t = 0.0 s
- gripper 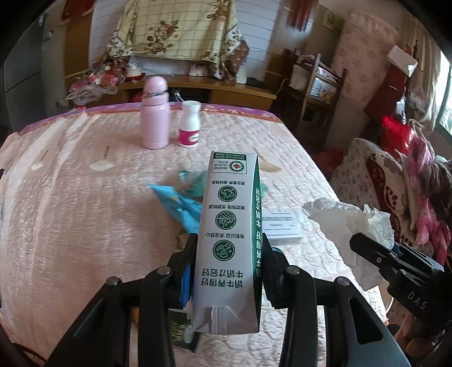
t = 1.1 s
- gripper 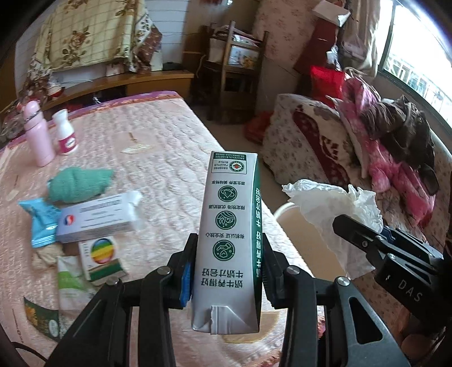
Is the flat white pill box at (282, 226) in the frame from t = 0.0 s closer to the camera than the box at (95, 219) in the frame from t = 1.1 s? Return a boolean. False
